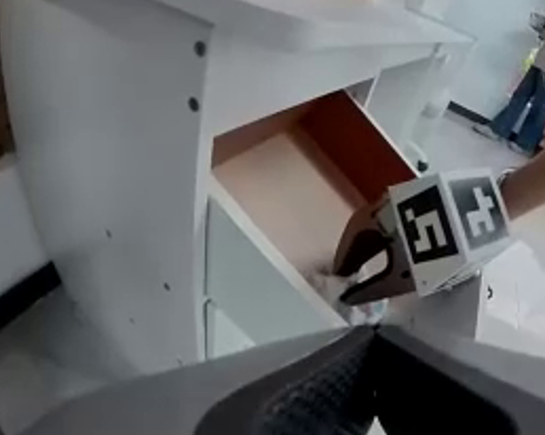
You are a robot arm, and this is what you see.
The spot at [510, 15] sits 1896 mm from the camera.
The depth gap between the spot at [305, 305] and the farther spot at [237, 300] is 51 mm.
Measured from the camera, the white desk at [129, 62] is 206 mm away.
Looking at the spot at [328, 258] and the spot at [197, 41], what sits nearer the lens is the spot at [197, 41].
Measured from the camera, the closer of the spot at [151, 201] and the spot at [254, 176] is the spot at [151, 201].
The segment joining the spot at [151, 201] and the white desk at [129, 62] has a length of 109 mm.
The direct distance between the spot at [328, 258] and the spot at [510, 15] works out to 3026 mm.
